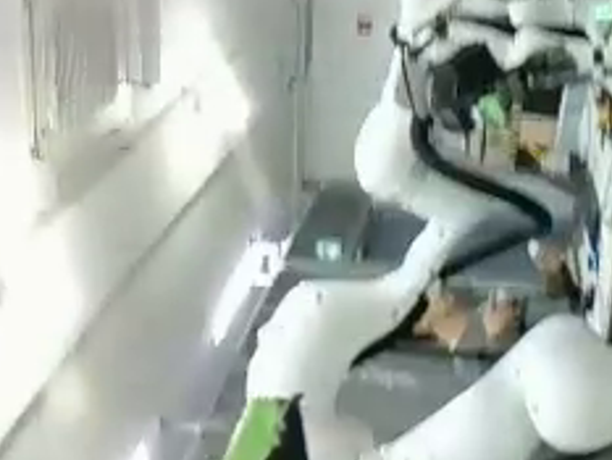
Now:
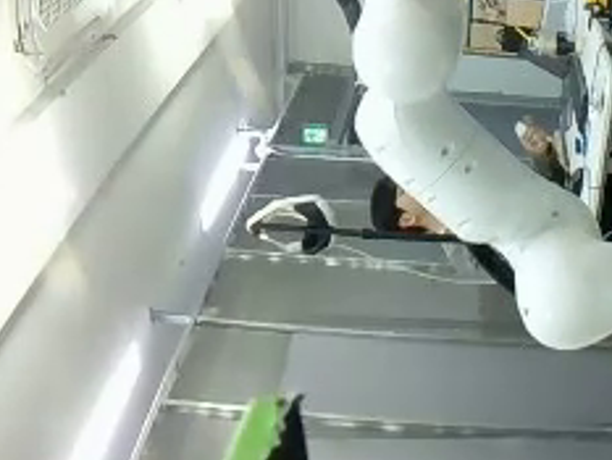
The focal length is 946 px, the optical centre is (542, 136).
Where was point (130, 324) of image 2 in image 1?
[139, 431]
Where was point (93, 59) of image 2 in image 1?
[109, 168]
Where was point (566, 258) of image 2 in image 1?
[576, 374]
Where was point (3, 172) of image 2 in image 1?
[16, 276]
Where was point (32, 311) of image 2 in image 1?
[41, 415]
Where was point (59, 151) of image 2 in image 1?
[70, 257]
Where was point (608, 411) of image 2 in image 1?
out of view
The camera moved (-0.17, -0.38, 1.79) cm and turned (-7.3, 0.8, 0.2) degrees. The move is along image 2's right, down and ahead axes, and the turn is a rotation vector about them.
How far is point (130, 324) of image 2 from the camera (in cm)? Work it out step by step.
In image 1: (139, 431)
Lens distortion: too large to triangulate
Depth ≈ 358.9 cm
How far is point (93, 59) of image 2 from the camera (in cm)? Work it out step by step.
In image 1: (109, 168)
Lens distortion: too large to triangulate
Depth ≈ 318.7 cm
